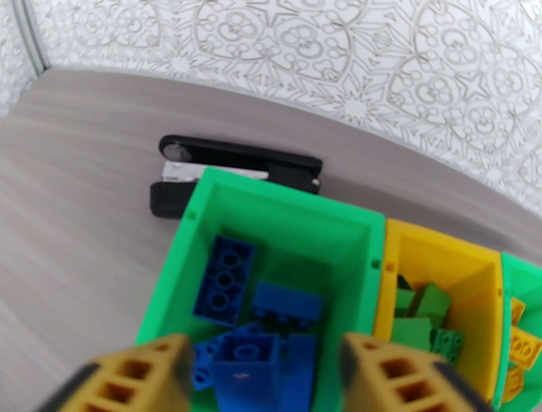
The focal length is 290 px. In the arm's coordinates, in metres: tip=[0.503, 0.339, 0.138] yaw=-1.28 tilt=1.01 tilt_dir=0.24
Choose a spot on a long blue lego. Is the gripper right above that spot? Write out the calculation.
Long blue lego: at (221, 293)
Going straight down, the gripper lands at: (258, 353)
Error right in the image ≈ -0.028 m
Error up in the image ≈ 0.042 m
Image right, in the arm's axes = (cos(yaw), sin(yaw)) = (cos(-1.28), sin(-1.28)) = (0.287, -0.958)
Image up, in the arm's axes = (-sin(yaw), cos(yaw)) = (0.958, 0.287)
Move = error right × image right + error up × image up = -0.028 × (0.287, -0.958) + 0.042 × (0.958, 0.287) = (0.032, 0.039) m
Goal = tip + move = (0.503, 0.339) + (0.032, 0.039) = (0.535, 0.378) m
Length of the move = √(0.032² + 0.039²) = 0.050 m
Lined up (within 0.02 m)? 0.050 ≥ 0.02, so no
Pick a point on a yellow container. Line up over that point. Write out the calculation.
Yellow container: at (465, 269)
Going straight down, the gripper lands at: (258, 353)
Error right in the image ≈ 0.168 m
Error up in the image ≈ 0.046 m
Image right, in the arm's axes = (cos(yaw), sin(yaw)) = (cos(-1.28), sin(-1.28)) = (0.287, -0.958)
Image up, in the arm's axes = (-sin(yaw), cos(yaw)) = (0.958, 0.287)
Move = error right × image right + error up × image up = 0.168 × (0.287, -0.958) + 0.046 × (0.958, 0.287) = (0.092, -0.148) m
Goal = tip + move = (0.503, 0.339) + (0.092, -0.148) = (0.595, 0.191) m
Length of the move = √(0.092² + (-0.148)²) = 0.174 m
Already lined up (within 0.02 m)? 0.174 ≥ 0.02, so no
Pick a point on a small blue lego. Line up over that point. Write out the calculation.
Small blue lego: at (202, 379)
Going straight down, the gripper lands at: (258, 353)
Error right in the image ≈ -0.041 m
Error up in the image ≈ -0.022 m
Image right, in the arm's axes = (cos(yaw), sin(yaw)) = (cos(-1.28), sin(-1.28)) = (0.287, -0.958)
Image up, in the arm's axes = (-sin(yaw), cos(yaw)) = (0.958, 0.287)
Move = error right × image right + error up × image up = -0.041 × (0.287, -0.958) + (-0.022) × (0.958, 0.287) = (-0.033, 0.033) m
Goal = tip + move = (0.503, 0.339) + (-0.033, 0.033) = (0.470, 0.372) m
Length of the move = √((-0.033)² + 0.033²) = 0.047 m
Already lined up (within 0.02 m)? 0.047 ≥ 0.02, so no
